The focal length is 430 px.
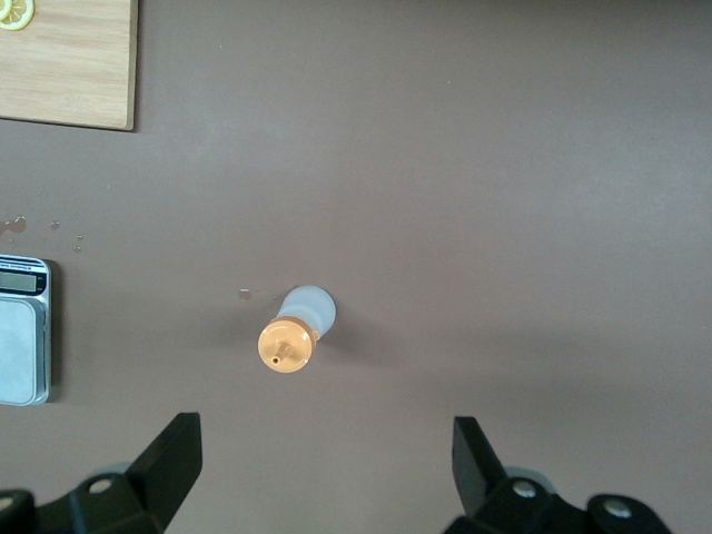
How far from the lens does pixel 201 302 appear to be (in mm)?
580

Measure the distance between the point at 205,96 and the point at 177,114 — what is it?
0.04 meters

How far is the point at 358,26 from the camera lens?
52.5 centimetres

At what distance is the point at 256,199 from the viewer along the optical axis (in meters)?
0.56

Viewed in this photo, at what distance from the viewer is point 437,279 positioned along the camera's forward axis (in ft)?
1.85

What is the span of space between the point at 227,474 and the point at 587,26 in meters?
0.76

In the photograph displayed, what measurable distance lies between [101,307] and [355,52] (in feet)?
1.56

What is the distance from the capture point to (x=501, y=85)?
52.9 centimetres

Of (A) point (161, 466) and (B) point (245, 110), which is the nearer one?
(A) point (161, 466)

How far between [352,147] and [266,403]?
0.36 metres

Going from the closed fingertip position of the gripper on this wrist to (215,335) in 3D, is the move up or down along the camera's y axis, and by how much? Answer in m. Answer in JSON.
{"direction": "down", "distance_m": 0.031}

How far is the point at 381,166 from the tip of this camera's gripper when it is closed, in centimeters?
42.9

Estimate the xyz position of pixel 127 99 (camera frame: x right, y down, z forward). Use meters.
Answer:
(-0.289, -0.211, 0.532)

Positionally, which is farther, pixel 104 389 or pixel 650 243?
pixel 104 389

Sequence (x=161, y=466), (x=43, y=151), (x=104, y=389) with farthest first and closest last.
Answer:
(x=104, y=389)
(x=43, y=151)
(x=161, y=466)

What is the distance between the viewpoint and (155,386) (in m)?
0.60

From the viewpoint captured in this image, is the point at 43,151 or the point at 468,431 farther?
the point at 43,151

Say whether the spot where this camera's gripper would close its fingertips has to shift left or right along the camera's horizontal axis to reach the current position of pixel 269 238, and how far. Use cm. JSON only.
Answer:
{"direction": "left", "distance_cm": 10.6}

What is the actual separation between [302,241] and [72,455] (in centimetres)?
46.0

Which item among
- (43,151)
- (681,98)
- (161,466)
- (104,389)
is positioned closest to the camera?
(161,466)

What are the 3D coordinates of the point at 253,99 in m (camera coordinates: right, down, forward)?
(-0.134, -0.214, 0.542)

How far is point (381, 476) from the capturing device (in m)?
0.60

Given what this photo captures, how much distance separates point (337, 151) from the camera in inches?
21.52

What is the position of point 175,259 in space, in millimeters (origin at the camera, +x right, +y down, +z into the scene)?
(-245, -12, 573)

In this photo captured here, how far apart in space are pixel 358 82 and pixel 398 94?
0.05 metres

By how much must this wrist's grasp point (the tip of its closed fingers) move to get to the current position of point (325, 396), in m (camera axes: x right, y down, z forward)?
(-0.035, 0.116, 0.427)

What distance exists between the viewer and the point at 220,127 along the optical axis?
548 mm
